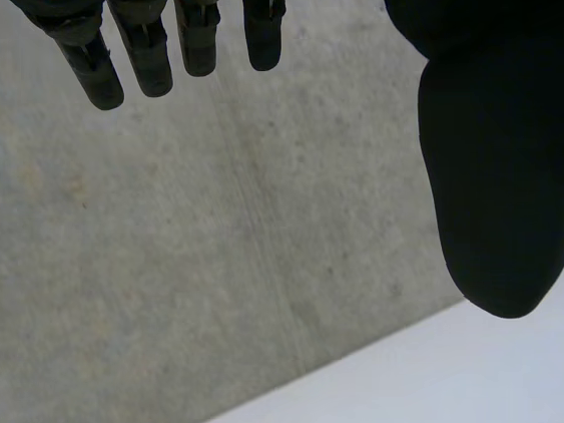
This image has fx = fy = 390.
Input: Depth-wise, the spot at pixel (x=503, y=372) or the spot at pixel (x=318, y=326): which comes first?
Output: The spot at pixel (x=503, y=372).
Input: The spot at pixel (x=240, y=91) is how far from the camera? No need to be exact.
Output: 66 centimetres.
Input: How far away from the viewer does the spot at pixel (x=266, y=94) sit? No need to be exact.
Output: 68 centimetres.
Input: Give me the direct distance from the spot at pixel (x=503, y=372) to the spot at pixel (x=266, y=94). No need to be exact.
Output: 55 centimetres.
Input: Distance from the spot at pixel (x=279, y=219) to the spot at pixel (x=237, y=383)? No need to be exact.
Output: 28 centimetres.
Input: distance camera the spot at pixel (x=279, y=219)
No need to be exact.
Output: 67 centimetres.
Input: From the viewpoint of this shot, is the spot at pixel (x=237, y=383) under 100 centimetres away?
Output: Yes.
